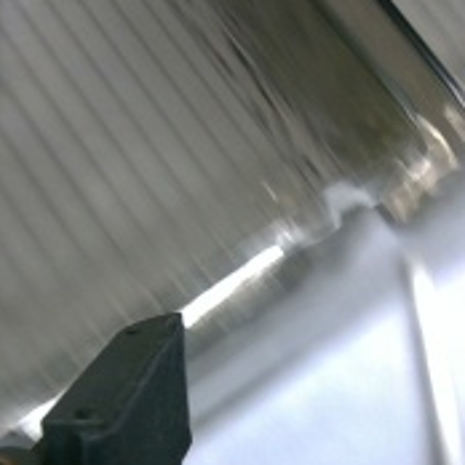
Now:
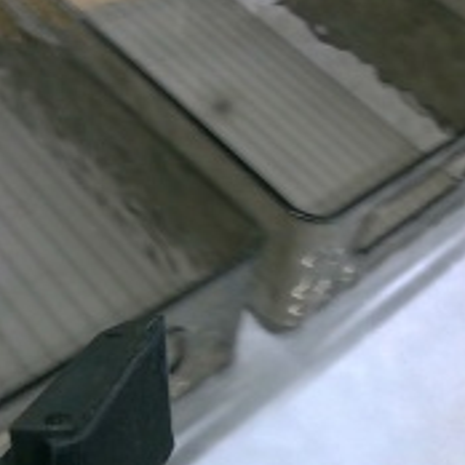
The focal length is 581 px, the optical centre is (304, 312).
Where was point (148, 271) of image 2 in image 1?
[254, 136]
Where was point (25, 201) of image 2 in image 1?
[112, 33]
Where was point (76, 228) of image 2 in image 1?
[171, 73]
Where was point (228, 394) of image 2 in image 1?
[338, 296]
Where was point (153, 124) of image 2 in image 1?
out of view
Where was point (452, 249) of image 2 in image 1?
out of view
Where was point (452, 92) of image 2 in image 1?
out of view
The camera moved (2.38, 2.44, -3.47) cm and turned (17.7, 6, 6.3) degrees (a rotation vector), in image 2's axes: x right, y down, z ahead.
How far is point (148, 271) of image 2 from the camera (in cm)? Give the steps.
Match in image 1: (254, 136)
Lens distortion: small
With the camera's turn undone = (254, 136) rotated by (-17.7, -6, -6.3) degrees = (186, 329)
Shift in y = 329 - 271 = 58 px
Pixels from centre = 329 - 312 = 17 px
Depth = (focal length * move down - pixels from centre * move ahead) / shift = (581 * 2.44 - 17 * (-3.47)) / 58 = (1417.64 - (-58.99)) / 58 = 1476.63 / 58 = 25.5 cm
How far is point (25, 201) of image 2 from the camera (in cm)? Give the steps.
Match in image 1: (112, 33)
Lens distortion: small
With the camera's turn undone = (112, 33) rotated by (-17.7, -6, -6.3) degrees = (43, 248)
Shift in y = 248 - 201 = 47 px
Pixels from centre = 248 - 312 = -64 px
Depth = (focal length * move down - pixels from centre * move ahead) / shift = (581 * 2.44 - (-64) * (-3.47)) / 47 = (1417.64 - 222.08) / 47 = 1195.56 / 47 = 25.4 cm
